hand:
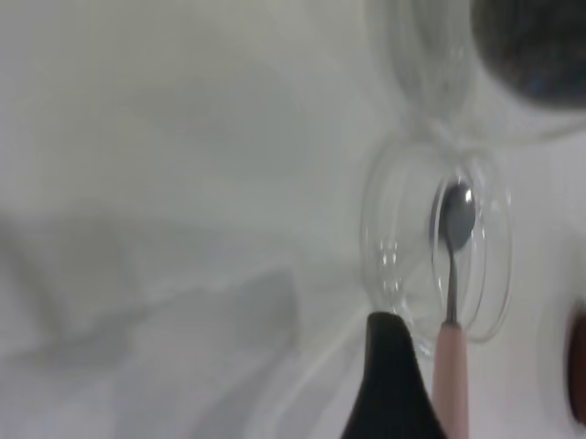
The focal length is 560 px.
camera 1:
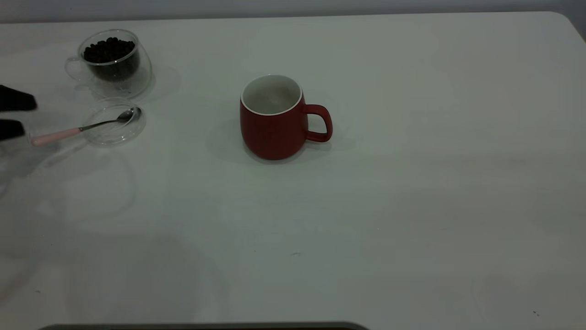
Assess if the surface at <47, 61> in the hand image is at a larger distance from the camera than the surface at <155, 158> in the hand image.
no
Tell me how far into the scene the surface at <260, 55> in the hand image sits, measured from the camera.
17.0 centimeters
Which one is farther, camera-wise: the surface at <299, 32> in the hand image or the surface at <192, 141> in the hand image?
the surface at <299, 32> in the hand image
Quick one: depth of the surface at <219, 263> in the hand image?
15.6 centimeters
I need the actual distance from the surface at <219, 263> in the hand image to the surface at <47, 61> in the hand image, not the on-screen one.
6.6 centimeters
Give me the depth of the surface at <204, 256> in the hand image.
15.3 centimeters
